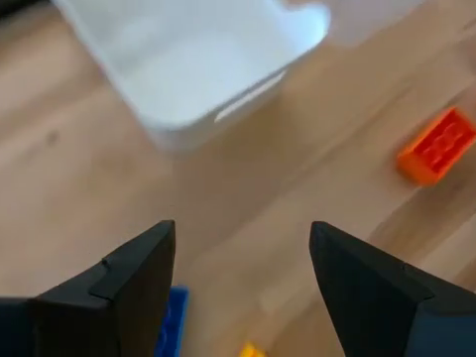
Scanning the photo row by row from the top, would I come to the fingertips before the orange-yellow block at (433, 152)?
No.
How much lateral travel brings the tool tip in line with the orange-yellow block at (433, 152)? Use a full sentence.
Measured left/right from the fingertips, the orange-yellow block at (433, 152) sits 16.3 centimetres right.
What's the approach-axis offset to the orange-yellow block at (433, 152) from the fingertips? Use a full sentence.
Counting only the direction the gripper points, the orange-yellow block at (433, 152) is ahead of the jaw tips by 15.5 centimetres.
